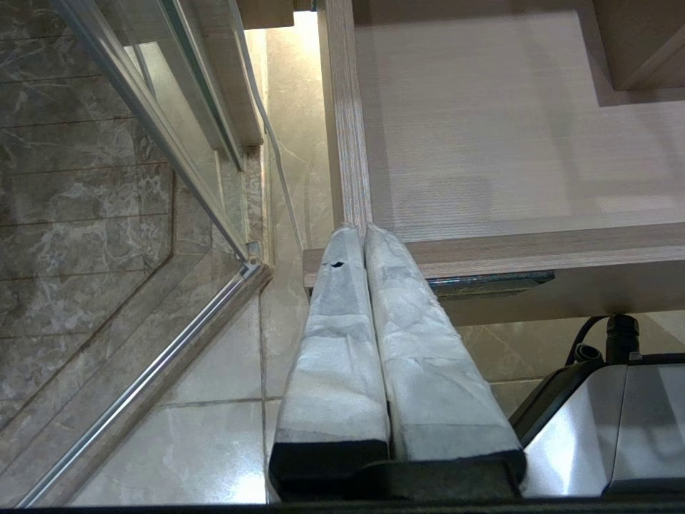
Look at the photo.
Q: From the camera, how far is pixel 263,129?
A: 61.6 cm
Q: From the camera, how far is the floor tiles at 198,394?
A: 55.1 cm
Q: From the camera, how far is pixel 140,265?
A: 57.4 cm
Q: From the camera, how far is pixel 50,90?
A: 63.4 cm
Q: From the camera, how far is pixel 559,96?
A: 42.8 cm
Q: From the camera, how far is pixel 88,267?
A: 56.7 cm
